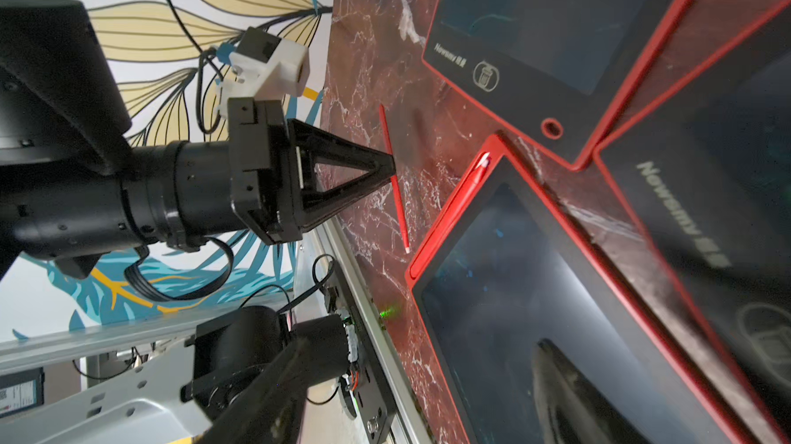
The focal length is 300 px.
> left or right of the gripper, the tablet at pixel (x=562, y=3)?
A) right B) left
A
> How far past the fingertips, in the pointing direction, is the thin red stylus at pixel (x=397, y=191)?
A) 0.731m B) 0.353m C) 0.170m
C
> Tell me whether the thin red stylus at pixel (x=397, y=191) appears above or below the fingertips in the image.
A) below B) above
B
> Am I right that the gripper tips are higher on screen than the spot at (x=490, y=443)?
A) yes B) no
A
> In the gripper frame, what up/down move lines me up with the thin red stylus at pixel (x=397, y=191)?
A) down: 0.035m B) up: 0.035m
A
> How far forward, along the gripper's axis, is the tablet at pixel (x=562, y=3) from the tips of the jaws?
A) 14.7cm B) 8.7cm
B
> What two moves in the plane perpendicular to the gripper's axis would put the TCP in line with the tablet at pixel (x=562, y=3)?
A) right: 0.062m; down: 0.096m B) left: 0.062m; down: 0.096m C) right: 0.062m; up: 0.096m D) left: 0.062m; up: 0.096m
C
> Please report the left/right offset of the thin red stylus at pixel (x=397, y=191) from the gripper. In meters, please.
Left: 0.020m.
